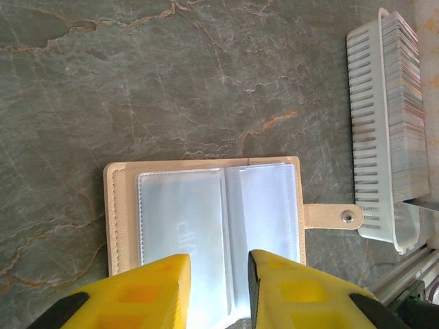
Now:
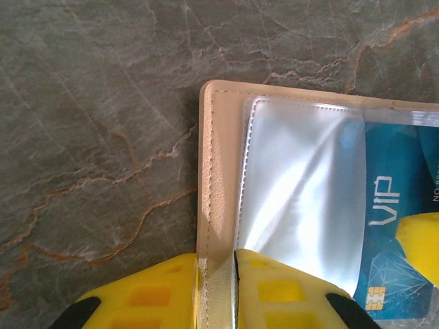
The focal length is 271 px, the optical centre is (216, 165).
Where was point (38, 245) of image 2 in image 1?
[18, 276]
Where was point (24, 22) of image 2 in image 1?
[26, 123]
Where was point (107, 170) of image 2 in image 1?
[73, 219]
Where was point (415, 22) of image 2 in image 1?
[278, 119]
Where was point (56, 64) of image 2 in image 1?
[44, 148]
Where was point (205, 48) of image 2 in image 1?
[143, 137]
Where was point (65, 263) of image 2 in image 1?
[36, 289]
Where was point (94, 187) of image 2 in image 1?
[63, 231]
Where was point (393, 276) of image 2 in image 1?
hidden
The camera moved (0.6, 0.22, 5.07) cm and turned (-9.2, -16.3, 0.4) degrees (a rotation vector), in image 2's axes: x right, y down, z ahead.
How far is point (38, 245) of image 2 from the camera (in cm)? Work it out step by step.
Same point in image 1: (18, 276)
Lens distortion: small
Corrected for the turn = (18, 276) rotated by (9.2, 16.3, -0.4) degrees = (125, 217)
Parallax in x = 125 − 38 = 87 px
Pixels from centre = 125 − 216 = -91 px
Depth = (focal length × move right − pixels from centre × move ahead) ÷ parallax = (271 × 0.6 − (-91) × 5.07) ÷ 87 = (162.6 − (-461.37)) ÷ 87 = 623.97 ÷ 87 = 7.2 cm
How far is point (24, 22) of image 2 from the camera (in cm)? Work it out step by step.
Same point in image 1: (26, 123)
Lens distortion: small
Corrected for the turn = (26, 123) rotated by (9.2, 16.3, -0.4) degrees = (119, 87)
Parallax in x = 119 − 24 = 95 px
Pixels from centre = 119 − 216 = -97 px
Depth = (focal length × move right − pixels from centre × move ahead) ÷ parallax = (271 × 0.6 − (-97) × 5.07) ÷ 95 = (162.6 − (-491.79)) ÷ 95 = 654.39 ÷ 95 = 6.9 cm
